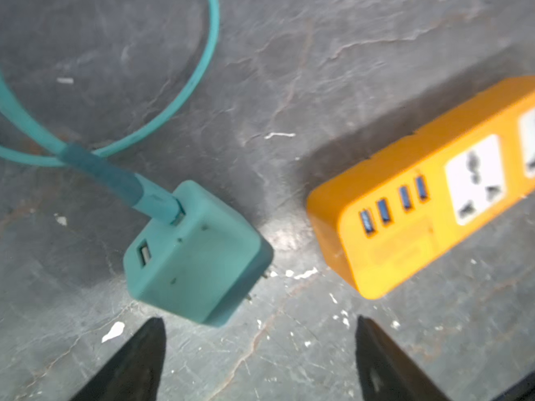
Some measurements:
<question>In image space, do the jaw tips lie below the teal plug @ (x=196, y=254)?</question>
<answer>yes</answer>
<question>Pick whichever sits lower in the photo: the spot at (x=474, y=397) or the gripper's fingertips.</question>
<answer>the spot at (x=474, y=397)</answer>
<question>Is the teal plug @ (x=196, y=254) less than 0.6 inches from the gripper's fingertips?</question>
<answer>no</answer>
